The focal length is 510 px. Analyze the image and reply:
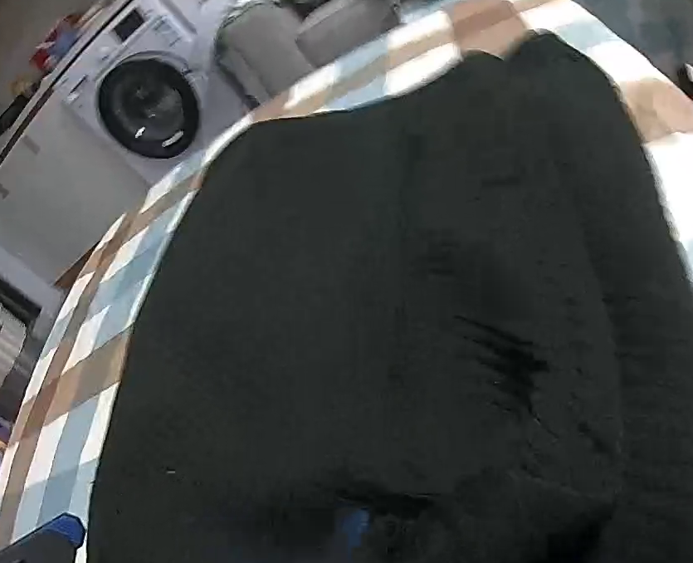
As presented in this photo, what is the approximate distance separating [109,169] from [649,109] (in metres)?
2.791

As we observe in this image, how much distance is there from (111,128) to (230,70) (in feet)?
2.381

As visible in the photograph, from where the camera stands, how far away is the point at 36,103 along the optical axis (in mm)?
2237

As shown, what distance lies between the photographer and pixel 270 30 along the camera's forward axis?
66.83 inches

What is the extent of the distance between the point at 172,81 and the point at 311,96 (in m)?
1.794

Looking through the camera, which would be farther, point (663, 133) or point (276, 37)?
point (276, 37)

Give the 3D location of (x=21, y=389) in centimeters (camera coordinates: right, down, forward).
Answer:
(-120.1, 31.0, 156.5)

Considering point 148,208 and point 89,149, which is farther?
point 89,149

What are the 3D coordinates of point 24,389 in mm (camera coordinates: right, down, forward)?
(-1191, 311, 1568)

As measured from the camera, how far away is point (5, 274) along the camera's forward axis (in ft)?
9.581

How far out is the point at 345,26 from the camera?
1715 millimetres

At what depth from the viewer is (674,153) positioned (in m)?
0.199

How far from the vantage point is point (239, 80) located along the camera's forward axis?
2080mm

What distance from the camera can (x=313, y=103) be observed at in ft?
1.798

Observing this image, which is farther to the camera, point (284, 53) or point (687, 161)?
point (284, 53)

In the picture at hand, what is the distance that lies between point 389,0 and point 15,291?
2.901 meters

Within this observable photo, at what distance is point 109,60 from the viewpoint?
2.009 meters

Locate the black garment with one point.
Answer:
[402,294]
